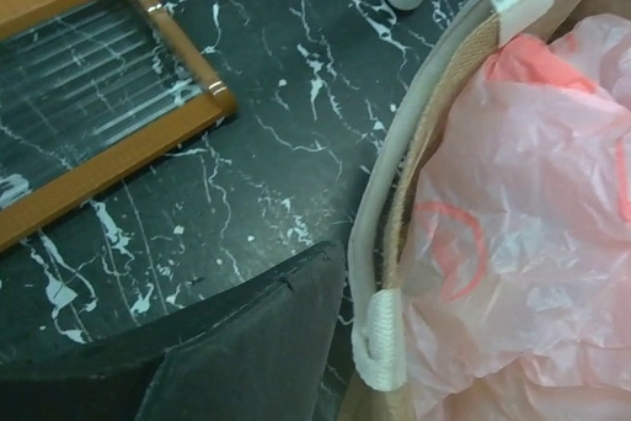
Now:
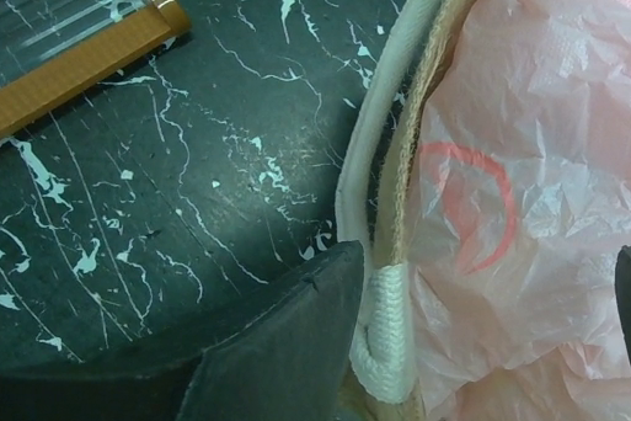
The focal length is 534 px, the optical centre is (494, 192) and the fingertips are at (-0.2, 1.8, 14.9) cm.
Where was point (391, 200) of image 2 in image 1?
[389, 242]
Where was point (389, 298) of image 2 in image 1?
[383, 313]
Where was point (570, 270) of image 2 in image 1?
[522, 296]
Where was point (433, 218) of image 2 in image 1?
[424, 260]
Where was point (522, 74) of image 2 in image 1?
[489, 150]
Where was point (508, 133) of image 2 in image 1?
[481, 194]
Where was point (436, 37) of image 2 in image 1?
[422, 124]
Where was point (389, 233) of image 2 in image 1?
[386, 267]
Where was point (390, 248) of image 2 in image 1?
[385, 277]
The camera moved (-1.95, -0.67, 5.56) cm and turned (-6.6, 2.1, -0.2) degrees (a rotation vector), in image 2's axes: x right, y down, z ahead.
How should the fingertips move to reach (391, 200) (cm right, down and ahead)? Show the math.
In image 1: (389, 242)
Lens distortion: small
Corrected for the turn = (389, 242) rotated by (6.6, -2.1, 0.2) degrees = (369, 180)
Parallax in x = 369 − 391 = -22 px
Pixels from centre = 369 − 494 = -125 px
Depth = (focal length × move right − pixels from centre × move ahead) ÷ parallax = (534 × (-1.95) − (-125) × 5.56) ÷ (-22) = (-1041.3 − (-695)) ÷ (-22) = -346.3 ÷ (-22) = 15.7 cm
Right of the camera = (x − centre x) × depth ÷ focal length = (391 − 494) × 15.7 ÷ 534 = -3.0 cm
Down from the camera = (y − centre y) × depth ÷ focal length = (200 − 192) × 15.7 ÷ 534 = 0.2 cm
Offset = (right, down, depth) − fingertips = (-3.0, 0.2, 15.7) − (-0.2, 1.8, 14.9) = (-2.8, -1.6, 0.8) cm
Between the fingers? no
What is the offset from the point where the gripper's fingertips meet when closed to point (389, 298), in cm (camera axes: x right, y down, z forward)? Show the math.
In image 1: (383, 313)
Lens distortion: small
Corrected for the turn = (383, 313) rotated by (6.6, -2.1, 0.2) degrees = (364, 250)
Parallax in y = 250 − 298 = -48 px
Pixels from centre = 250 − 192 = 58 px
Depth = (focal length × move down − pixels from centre × move ahead) ÷ parallax = (534 × (-0.67) − 58 × 5.56) ÷ (-48) = (-357.78 − 322.48) ÷ (-48) = -680.26 ÷ (-48) = 14.2 cm
Right of the camera = (x − centre x) × depth ÷ focal length = (389 − 494) × 14.2 ÷ 534 = -2.8 cm
Down from the camera = (y − centre y) × depth ÷ focal length = (298 − 192) × 14.2 ÷ 534 = 2.8 cm
Offset = (right, down, depth) − fingertips = (-2.8, 2.8, 14.2) − (-0.2, 1.8, 14.9) = (-2.6, 1.0, -0.7) cm
Between the fingers? maybe
